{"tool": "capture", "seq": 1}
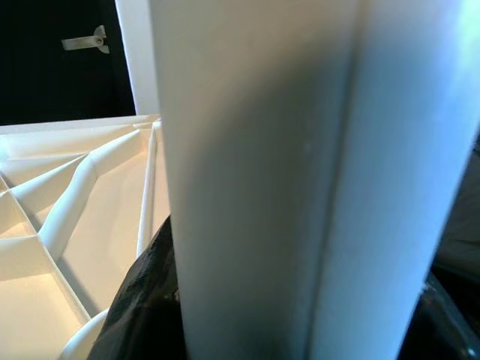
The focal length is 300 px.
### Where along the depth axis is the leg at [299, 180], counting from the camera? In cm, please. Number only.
5.0

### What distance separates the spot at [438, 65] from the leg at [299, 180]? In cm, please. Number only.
2.6

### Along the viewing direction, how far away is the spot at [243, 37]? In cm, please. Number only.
4.5

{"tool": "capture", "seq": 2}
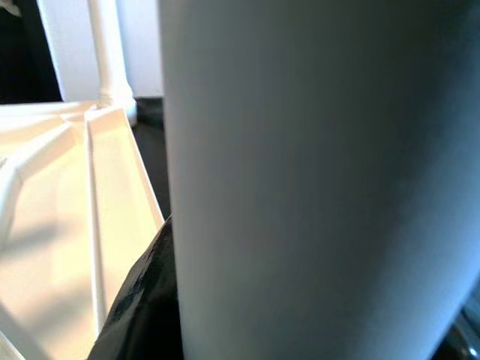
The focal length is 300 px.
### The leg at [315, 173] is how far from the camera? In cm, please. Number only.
4.9

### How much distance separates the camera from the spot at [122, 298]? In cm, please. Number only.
6.3

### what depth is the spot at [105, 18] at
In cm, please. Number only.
49.2

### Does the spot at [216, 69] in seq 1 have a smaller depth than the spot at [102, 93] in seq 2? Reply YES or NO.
YES

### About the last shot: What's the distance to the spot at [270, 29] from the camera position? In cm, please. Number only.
4.3

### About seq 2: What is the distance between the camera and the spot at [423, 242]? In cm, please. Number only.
5.2

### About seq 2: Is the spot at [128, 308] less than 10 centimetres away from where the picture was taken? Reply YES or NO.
YES

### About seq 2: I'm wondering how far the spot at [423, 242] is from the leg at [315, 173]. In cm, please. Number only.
2.3

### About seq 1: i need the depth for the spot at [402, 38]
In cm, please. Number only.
4.3

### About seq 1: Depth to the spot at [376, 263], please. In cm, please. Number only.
5.5

